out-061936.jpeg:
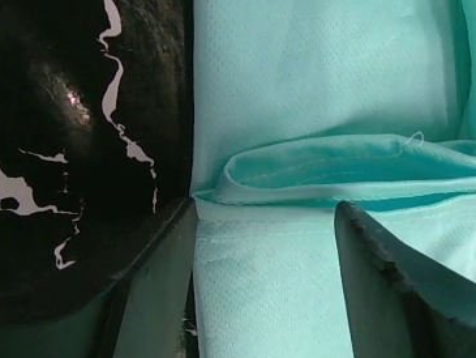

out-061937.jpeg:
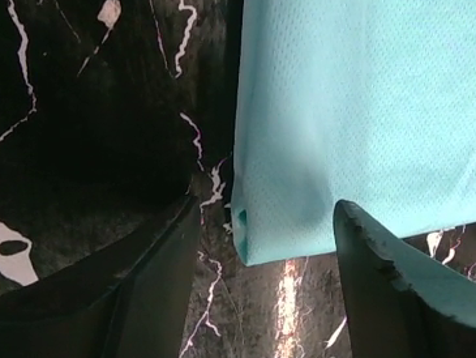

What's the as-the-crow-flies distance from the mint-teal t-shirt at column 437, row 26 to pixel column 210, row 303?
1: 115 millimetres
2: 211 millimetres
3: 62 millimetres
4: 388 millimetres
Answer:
1
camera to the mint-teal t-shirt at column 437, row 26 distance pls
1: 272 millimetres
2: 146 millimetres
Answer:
2
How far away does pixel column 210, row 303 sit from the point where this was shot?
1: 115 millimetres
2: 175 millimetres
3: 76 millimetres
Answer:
2
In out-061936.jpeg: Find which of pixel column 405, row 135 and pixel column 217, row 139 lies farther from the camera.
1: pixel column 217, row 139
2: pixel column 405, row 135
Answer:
2
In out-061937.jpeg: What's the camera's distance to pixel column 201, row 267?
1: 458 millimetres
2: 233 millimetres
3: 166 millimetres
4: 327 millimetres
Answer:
3
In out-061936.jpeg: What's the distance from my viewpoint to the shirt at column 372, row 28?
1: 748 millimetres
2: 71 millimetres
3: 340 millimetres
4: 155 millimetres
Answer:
4
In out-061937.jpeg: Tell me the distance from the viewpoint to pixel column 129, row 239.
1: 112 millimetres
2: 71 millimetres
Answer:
1
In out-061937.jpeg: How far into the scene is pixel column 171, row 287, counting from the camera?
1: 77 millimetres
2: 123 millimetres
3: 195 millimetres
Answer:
2
